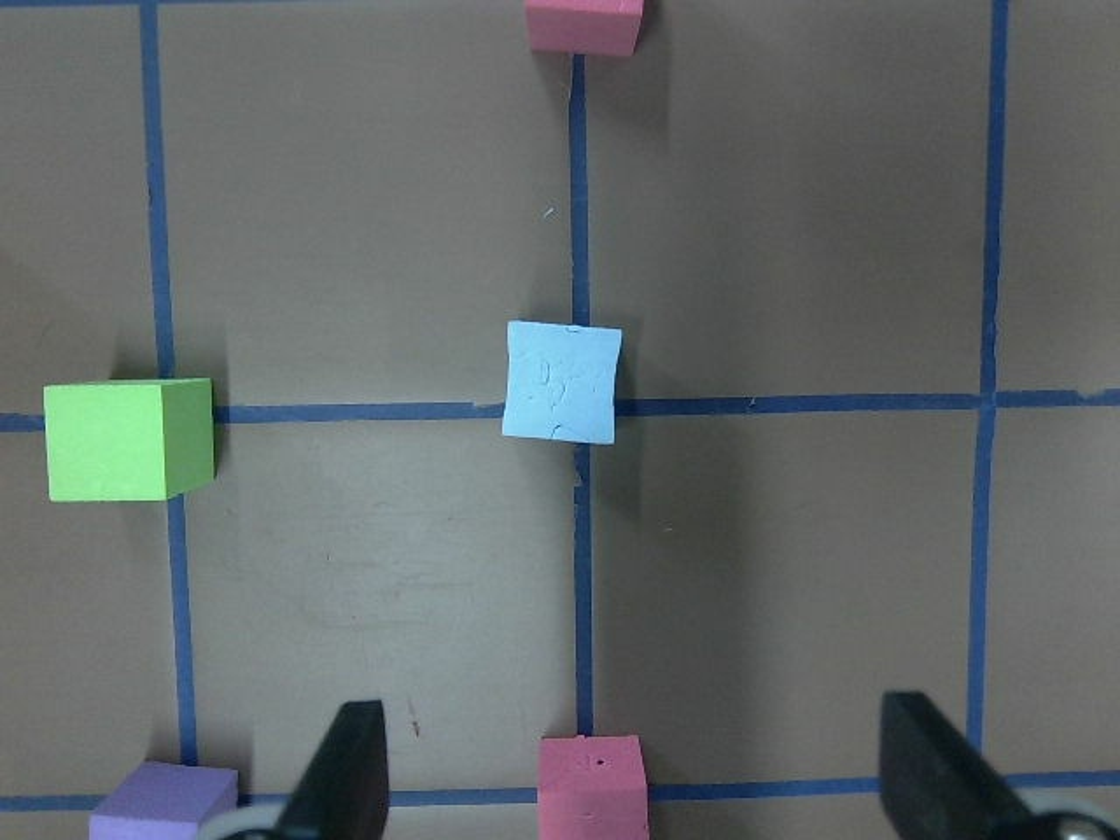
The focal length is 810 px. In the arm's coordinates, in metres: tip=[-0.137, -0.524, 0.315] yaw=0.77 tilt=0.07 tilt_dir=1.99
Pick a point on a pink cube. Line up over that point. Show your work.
Pink cube: pixel (592, 795)
Going straight down, the gripper lands at: (577, 493)
Error right in the picture: about 0.002 m
Error up in the picture: about -0.158 m
Picture right, in the arm's axes = (cos(yaw), sin(yaw)) = (cos(0.77), sin(0.77)) = (0.718, 0.696)
Picture up, in the arm's axes = (-sin(yaw), cos(yaw)) = (-0.696, 0.718)
Move = error right * picture right + error up * picture up = 0.002 * (0.718, 0.696) + (-0.158) * (-0.696, 0.718) = (0.111, -0.112) m
New position = tip + move = (-0.137, -0.524) + (0.111, -0.112) = (-0.026, -0.636) m
Length of the move = sqrt(0.111^2 + (-0.112)^2) = 0.158 m
Already lined up (within 0.02 m)? 0.158 >= 0.02, so no
